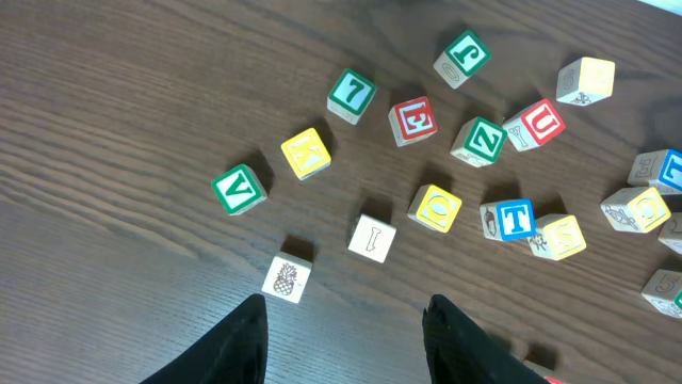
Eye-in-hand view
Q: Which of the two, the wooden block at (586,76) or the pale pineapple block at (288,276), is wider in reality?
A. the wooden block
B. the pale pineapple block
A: A
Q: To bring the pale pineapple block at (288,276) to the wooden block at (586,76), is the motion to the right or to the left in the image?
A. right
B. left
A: A
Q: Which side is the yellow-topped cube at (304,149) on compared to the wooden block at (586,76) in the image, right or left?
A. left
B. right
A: A
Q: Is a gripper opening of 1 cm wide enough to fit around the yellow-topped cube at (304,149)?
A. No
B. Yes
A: A
